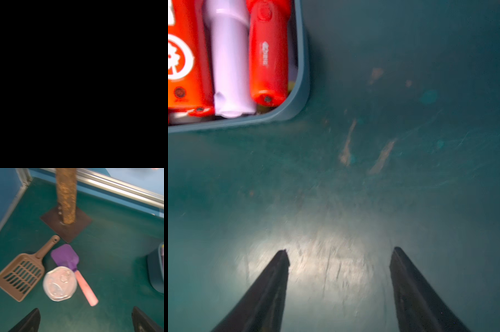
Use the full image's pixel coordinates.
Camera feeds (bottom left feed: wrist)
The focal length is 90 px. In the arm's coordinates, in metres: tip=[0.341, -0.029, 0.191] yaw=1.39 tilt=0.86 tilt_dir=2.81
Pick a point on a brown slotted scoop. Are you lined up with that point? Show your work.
Brown slotted scoop: pixel (20, 276)
Going straight down, the gripper lands at: (74, 299)
Gap right in the picture ≈ -0.157 m
Gap up in the picture ≈ 0.058 m
Picture right, in the arm's axes = (cos(yaw), sin(yaw)) = (cos(1.39), sin(1.39)) = (0.180, 0.984)
Picture up, in the arm's axes = (-sin(yaw), cos(yaw)) = (-0.984, 0.180)
Move = gap right × picture right + gap up × picture up = -0.157 × (0.180, 0.984) + 0.058 × (-0.984, 0.180) = (-0.085, -0.144) m
Target = tip + move = (0.341, -0.029) + (-0.085, -0.144) = (0.256, -0.173) m
Distance to move = √((-0.085)² + (-0.144)²) = 0.167 m
Lined up (within 0.02 m)? 0.167 ≥ 0.02, so no
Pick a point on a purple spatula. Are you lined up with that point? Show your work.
Purple spatula: pixel (65, 255)
Going straight down, the gripper lands at: (74, 299)
Gap right in the picture ≈ -0.034 m
Gap up in the picture ≈ 0.116 m
Picture right, in the arm's axes = (cos(yaw), sin(yaw)) = (cos(1.39), sin(1.39)) = (0.180, 0.984)
Picture up, in the arm's axes = (-sin(yaw), cos(yaw)) = (-0.984, 0.180)
Move = gap right × picture right + gap up × picture up = -0.034 × (0.180, 0.984) + 0.116 × (-0.984, 0.180) = (-0.120, -0.013) m
Target = tip + move = (0.341, -0.029) + (-0.120, -0.013) = (0.221, -0.042) m
Distance to move = √((-0.120)² + (-0.013)²) = 0.121 m
Lined up (within 0.02 m)? 0.121 ≥ 0.02, so no
